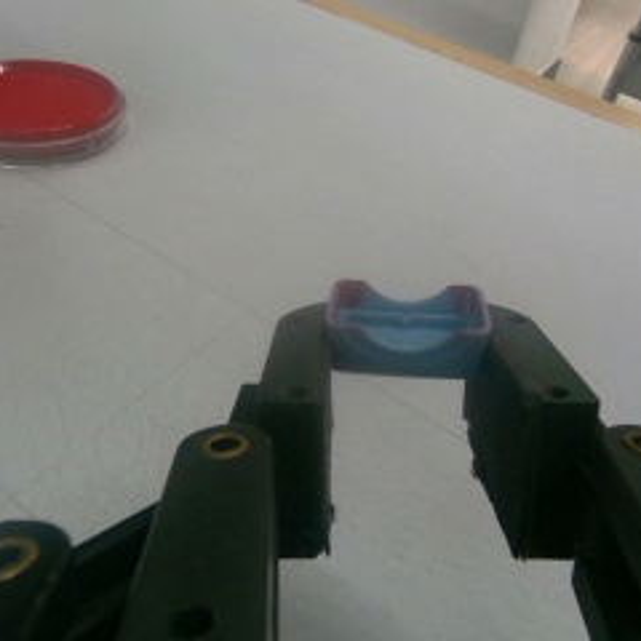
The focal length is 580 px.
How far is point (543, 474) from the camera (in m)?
0.065
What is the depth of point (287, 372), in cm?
7.0
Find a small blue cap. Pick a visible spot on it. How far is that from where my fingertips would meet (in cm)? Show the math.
Where the fingertips would meet: at (394, 353), depth ≈ 11.2 cm
Small blue cap: at (404, 327), depth ≈ 8.4 cm
Ahead = object depth - fingertip depth = 8.4 - 11.2 = -2.8 cm
Right of the fingertips ≈ -0.1 cm
Down from the fingertips ≈ -0.5 cm
Total distance = √(ahead² + right² + down²) = √((-2.8)² + (-0.1)² + (-0.5)²) = 2.8 cm
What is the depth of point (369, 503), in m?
0.159
